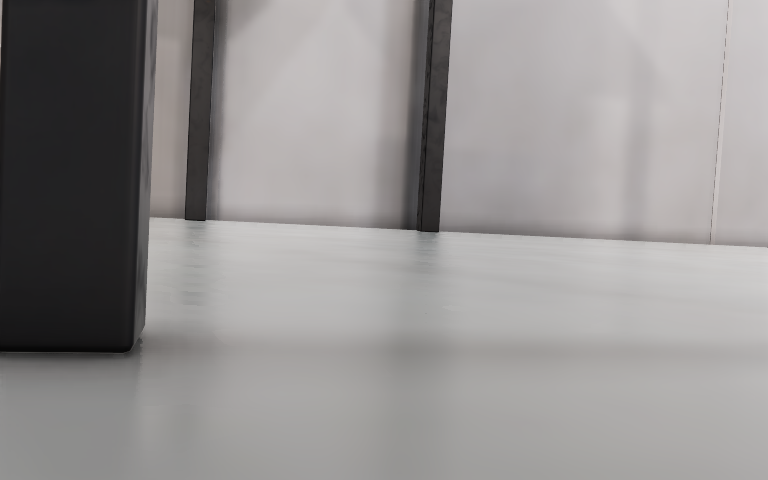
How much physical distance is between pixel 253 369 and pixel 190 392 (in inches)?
1.20

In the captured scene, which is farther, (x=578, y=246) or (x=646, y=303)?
(x=578, y=246)

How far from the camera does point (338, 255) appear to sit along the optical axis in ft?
2.272

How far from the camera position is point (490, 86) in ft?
5.260

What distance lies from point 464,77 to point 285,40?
0.391m

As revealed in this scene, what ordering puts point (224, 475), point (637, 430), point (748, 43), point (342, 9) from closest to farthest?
point (224, 475)
point (637, 430)
point (342, 9)
point (748, 43)

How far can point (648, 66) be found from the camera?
1684 millimetres

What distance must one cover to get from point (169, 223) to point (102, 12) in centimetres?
103.7

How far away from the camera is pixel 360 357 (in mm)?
237

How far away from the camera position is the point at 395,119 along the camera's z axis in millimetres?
1561

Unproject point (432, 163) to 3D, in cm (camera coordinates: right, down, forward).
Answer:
(10.0, -15.7, 150.2)

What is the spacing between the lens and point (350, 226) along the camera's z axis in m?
1.553

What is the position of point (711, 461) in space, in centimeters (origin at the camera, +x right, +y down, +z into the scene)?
(6.8, 4.6, 15.3)

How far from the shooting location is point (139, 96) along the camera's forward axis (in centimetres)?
21.8

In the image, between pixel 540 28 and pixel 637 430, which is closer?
pixel 637 430

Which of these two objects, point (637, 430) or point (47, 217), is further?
point (47, 217)

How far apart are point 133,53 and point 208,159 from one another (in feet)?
4.011

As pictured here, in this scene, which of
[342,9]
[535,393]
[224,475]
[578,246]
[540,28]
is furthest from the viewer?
[540,28]

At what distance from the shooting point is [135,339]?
227 mm

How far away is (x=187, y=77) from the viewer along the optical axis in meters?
1.463

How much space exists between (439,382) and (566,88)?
1.535m

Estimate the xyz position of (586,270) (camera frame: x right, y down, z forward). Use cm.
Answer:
(18.8, 2.8, 67.9)

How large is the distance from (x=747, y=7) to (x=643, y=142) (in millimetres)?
418
